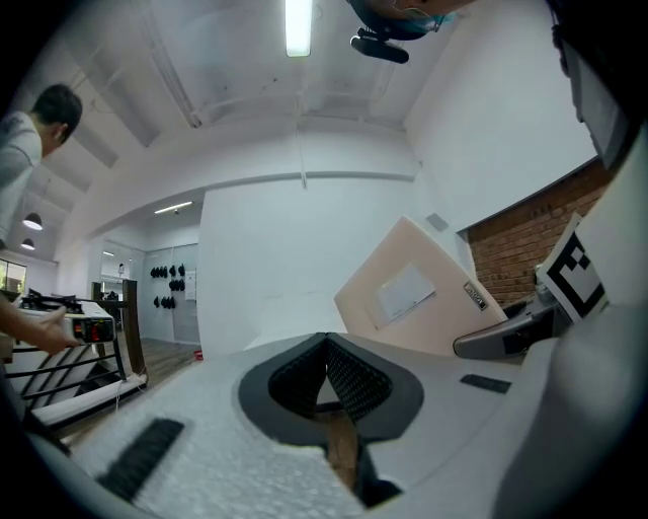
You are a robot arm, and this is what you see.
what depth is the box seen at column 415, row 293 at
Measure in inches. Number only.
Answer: 7.7
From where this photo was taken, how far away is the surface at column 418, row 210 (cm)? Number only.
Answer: 144.9
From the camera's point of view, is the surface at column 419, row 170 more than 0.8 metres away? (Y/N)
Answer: Y
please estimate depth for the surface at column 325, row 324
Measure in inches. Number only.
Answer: 45.0
